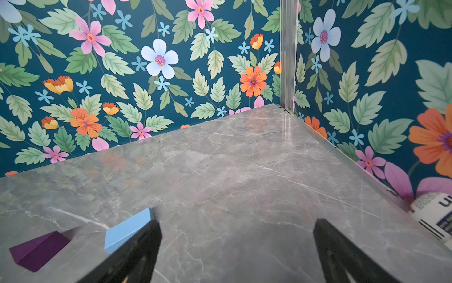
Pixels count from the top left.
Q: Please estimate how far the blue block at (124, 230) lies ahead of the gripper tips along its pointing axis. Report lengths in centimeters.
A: 9 centimeters
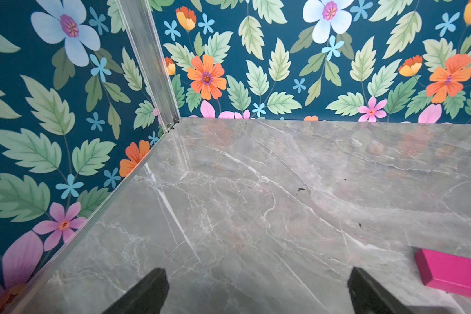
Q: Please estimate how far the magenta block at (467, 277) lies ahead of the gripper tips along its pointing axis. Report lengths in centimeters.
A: 5 centimeters
